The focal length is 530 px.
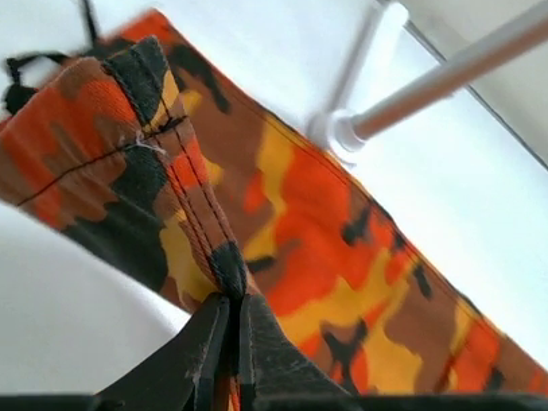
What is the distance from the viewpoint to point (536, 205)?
0.655m

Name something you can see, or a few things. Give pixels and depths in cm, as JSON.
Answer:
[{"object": "trousers", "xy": [335, 225], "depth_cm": 48.9}]

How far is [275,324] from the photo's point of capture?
4.48 inches

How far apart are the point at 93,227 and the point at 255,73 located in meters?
0.380

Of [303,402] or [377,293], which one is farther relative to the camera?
[377,293]

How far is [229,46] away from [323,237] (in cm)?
20.0

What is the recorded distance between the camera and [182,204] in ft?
0.448

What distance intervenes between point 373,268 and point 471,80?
0.639 ft

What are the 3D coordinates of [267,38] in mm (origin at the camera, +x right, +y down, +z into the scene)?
(-7, -162, 527)

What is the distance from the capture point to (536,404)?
3.4cm

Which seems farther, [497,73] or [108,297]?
[497,73]

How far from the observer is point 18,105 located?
0.401m

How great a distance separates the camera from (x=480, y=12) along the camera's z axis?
0.592m

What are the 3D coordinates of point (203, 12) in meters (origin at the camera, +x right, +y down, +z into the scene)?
(-0.066, -0.178, 0.502)

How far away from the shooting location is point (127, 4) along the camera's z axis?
0.467 m

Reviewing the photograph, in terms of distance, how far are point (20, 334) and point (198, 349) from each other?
0.317 metres

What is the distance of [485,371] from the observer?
0.541 m

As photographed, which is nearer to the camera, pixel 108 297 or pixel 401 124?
pixel 108 297
